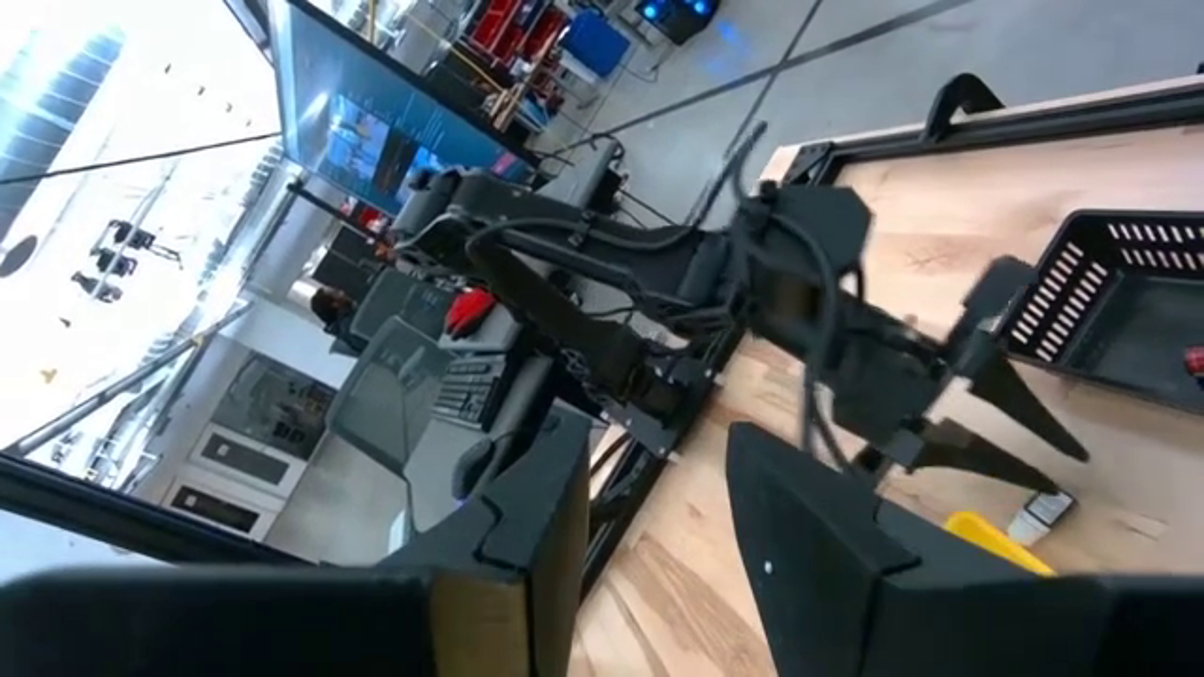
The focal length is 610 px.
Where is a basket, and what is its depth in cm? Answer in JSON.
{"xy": [1101, 322], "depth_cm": 41.0}
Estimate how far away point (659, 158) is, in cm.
397.0
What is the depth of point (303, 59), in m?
0.897
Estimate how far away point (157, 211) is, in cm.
365.0
